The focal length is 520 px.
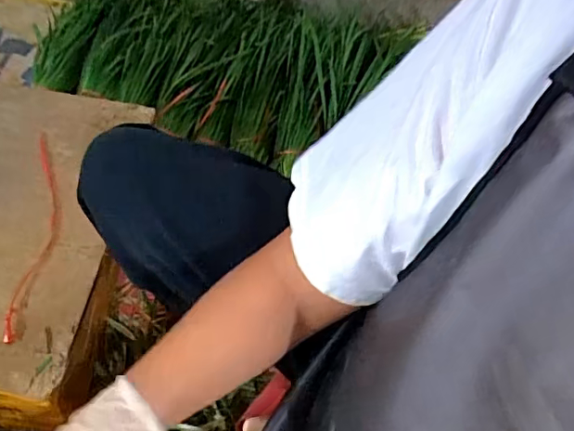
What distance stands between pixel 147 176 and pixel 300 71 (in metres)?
0.630

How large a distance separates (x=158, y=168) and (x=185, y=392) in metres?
0.237

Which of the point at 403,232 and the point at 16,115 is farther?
the point at 16,115

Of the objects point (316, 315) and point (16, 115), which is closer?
point (316, 315)

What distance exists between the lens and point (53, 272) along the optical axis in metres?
0.614

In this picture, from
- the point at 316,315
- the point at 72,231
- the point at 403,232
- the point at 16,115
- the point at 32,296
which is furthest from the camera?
the point at 16,115

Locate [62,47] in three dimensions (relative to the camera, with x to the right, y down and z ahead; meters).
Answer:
(-0.454, -0.332, 1.041)

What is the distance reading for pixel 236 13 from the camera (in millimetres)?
1206

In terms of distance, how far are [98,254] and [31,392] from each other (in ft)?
0.610

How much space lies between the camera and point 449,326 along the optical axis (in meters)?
0.261

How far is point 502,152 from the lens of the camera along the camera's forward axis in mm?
252

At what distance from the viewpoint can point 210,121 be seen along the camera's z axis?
3.445ft

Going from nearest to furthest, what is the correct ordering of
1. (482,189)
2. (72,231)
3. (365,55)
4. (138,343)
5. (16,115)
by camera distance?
(482,189), (72,231), (16,115), (138,343), (365,55)

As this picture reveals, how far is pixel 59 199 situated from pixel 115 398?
426 mm

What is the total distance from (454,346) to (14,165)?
26.15 inches

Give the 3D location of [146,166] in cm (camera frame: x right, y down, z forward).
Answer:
(-14.2, -4.7, 51.6)

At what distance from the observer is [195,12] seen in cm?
115.9

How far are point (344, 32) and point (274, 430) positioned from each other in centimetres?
89.2

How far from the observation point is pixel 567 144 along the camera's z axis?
8.90 inches

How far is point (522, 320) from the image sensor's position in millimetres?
232

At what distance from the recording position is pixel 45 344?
1.846 feet

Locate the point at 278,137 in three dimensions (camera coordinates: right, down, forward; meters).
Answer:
(-0.027, -0.140, 1.036)

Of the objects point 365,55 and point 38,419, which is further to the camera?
point 365,55
